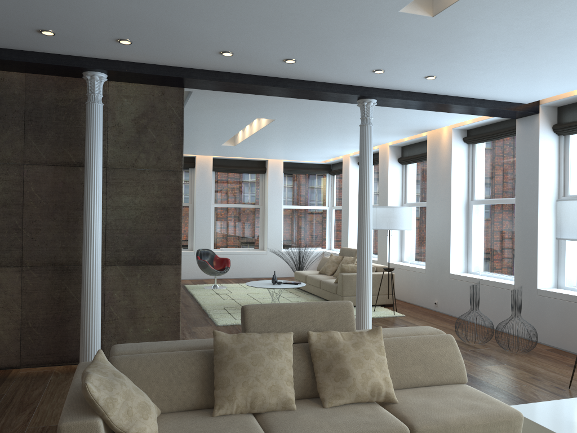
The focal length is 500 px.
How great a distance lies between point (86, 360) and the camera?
189 inches

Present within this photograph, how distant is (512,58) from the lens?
14.9 feet

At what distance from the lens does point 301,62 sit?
474 centimetres

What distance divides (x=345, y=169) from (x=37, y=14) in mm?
8855

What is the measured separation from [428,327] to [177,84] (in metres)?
3.44

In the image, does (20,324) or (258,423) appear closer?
(258,423)

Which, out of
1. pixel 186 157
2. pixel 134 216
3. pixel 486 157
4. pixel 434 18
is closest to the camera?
pixel 434 18

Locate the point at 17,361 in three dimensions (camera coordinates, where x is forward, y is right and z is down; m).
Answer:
(4.90, -2.65, 1.42)

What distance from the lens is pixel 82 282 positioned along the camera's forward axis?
4829 millimetres

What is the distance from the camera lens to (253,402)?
2.86m

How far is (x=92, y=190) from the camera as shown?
4.82 metres

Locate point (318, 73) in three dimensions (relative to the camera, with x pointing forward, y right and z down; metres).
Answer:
(5.08, 0.30, -1.46)

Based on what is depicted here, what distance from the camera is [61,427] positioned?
7.26 feet

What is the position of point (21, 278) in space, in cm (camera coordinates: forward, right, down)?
(491, -263, 61)

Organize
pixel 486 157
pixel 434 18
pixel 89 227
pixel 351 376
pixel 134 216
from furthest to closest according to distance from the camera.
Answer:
pixel 486 157 → pixel 134 216 → pixel 89 227 → pixel 434 18 → pixel 351 376

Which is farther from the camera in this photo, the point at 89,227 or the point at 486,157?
the point at 486,157

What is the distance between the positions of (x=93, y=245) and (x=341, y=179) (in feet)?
29.3

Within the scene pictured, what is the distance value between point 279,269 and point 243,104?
6.91m

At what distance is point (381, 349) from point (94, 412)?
5.78ft

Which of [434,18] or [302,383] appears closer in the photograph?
[302,383]

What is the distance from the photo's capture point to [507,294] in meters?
6.81

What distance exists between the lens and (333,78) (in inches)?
208

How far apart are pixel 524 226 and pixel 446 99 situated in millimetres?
2039
